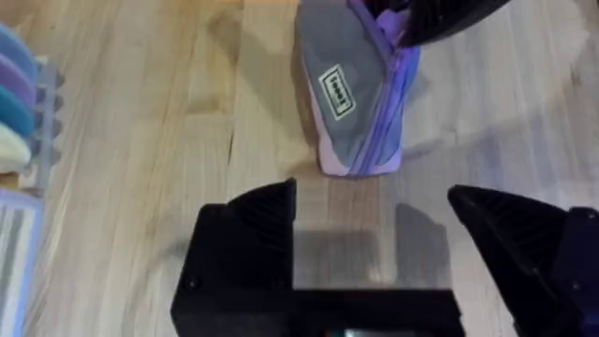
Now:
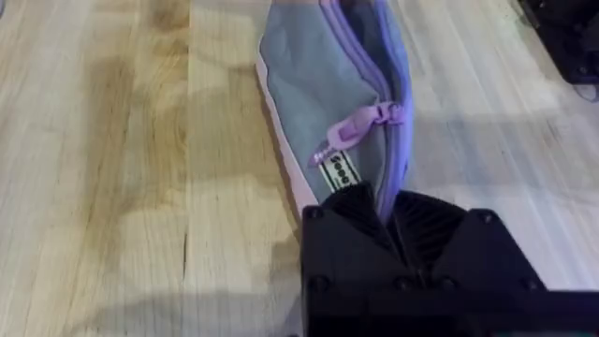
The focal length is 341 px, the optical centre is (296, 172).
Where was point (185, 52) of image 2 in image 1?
out of view
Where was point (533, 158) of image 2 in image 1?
[545, 105]
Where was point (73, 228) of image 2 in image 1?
[154, 120]
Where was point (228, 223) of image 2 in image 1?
[265, 130]
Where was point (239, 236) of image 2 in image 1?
[271, 140]
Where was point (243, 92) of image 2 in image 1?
[289, 23]
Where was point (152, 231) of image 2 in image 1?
[208, 129]
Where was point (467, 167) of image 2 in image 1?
[477, 107]
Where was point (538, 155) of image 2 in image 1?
[552, 103]
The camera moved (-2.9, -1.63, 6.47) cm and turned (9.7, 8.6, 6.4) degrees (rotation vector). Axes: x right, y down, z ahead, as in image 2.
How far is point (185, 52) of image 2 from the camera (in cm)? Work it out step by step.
In image 1: out of view, so can't triangulate
Depth ≈ 31.7 cm
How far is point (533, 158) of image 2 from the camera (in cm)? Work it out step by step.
In image 1: (545, 105)
Lens distortion: small
Corrected for the turn = (545, 105) rotated by (-9.7, -8.6, -6.4) degrees = (465, 145)
Parallax in x = 465 − 533 = -68 px
Pixels from centre = 465 − 296 = 169 px
Depth = (focal length × move right − pixels from centre × move ahead) ÷ parallax = (341 × (-2.9) − 169 × 6.47) ÷ (-68) = (-988.9 − 1093.43) ÷ (-68) = -2082.33 ÷ (-68) = 30.6 cm
